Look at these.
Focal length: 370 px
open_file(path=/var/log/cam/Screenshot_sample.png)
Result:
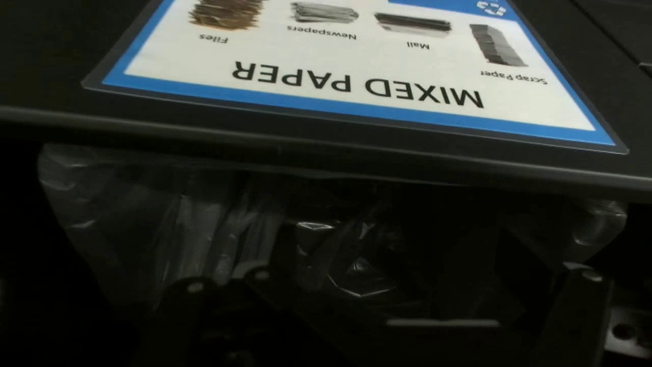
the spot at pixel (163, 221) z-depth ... 15.3 in
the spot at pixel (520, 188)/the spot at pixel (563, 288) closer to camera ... The spot at pixel (563, 288)
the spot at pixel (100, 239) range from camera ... 11.4 in
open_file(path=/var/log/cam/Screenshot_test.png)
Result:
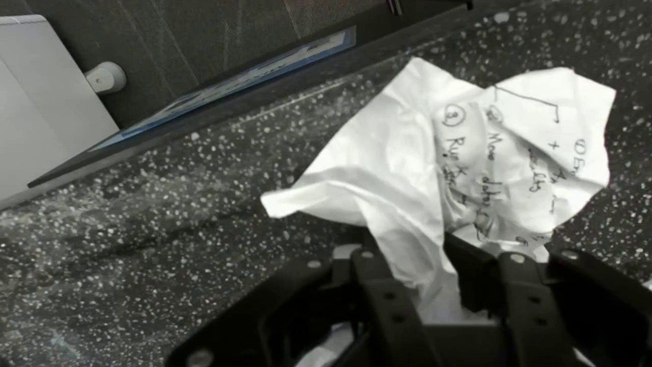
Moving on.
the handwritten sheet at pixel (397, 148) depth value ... 5.1 in
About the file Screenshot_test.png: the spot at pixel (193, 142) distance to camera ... 6.1 in
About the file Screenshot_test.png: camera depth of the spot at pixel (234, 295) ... 7.6 in
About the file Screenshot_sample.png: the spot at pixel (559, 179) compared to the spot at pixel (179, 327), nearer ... The spot at pixel (179, 327)
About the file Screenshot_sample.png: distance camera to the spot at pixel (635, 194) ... 8.1 in
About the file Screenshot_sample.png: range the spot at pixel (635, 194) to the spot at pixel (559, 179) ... 1.9 in
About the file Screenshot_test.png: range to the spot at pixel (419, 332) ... 3.2 in
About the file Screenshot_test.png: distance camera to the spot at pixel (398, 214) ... 5.1 in
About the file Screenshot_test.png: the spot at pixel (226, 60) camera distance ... 39.3 in
